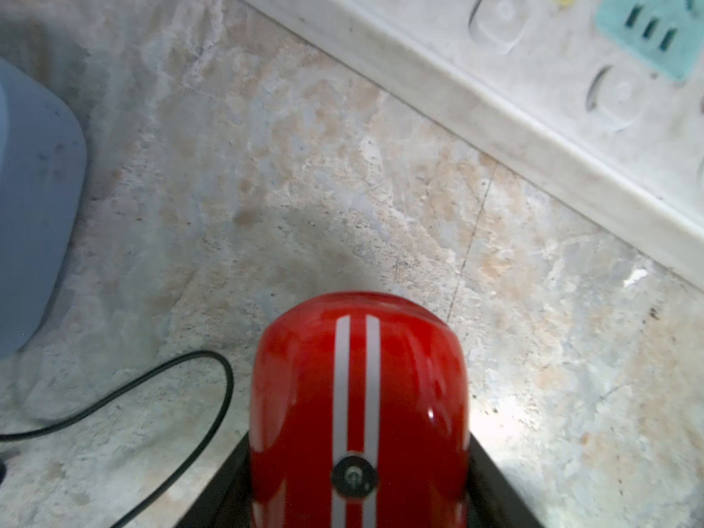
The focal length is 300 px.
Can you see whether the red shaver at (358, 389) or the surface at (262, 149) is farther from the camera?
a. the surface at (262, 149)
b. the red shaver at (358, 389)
a

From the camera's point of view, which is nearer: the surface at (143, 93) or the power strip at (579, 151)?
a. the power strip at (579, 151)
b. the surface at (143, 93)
a

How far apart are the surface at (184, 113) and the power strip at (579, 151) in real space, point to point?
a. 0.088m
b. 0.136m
b

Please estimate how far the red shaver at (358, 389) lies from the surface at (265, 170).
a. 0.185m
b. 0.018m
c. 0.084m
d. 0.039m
c

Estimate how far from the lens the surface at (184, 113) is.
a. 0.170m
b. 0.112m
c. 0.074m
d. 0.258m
b

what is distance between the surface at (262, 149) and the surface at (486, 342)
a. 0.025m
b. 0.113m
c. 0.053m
b

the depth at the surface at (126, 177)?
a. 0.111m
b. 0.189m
a

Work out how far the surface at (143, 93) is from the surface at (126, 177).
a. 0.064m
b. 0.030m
b

